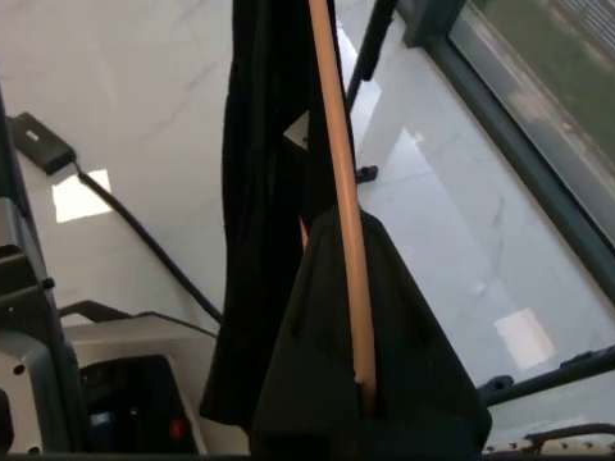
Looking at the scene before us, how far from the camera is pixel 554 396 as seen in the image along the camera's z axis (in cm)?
108.0

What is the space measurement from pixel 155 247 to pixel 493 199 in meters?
1.08

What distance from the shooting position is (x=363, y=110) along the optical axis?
5.051ft

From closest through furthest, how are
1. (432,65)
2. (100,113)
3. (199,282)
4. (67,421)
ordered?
1. (67,421)
2. (199,282)
3. (100,113)
4. (432,65)

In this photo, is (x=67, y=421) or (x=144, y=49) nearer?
(x=67, y=421)

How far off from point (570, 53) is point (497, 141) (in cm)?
35.2

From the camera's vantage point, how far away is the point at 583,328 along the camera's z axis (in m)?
1.19

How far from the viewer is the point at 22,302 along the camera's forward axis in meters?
0.34

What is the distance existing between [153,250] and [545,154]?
1.32 meters

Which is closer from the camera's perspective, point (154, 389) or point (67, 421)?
point (67, 421)

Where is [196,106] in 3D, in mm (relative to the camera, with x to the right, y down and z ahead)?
(-349, -390, 1311)

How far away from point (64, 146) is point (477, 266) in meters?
1.23

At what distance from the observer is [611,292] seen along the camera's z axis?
4.033ft

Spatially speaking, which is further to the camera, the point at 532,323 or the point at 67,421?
the point at 532,323

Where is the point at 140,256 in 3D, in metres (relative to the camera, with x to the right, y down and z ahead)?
(-0.421, 0.067, 1.047)

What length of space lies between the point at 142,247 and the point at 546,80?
136.9 centimetres

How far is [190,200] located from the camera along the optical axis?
3.731 feet

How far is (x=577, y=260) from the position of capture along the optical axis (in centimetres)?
130.6

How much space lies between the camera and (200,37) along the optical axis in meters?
1.48

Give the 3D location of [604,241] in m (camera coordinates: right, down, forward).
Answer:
(0.938, 0.035, 1.289)

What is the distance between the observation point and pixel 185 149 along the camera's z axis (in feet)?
4.00

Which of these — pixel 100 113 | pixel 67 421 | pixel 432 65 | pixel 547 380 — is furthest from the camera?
pixel 432 65

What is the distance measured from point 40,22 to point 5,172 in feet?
4.52
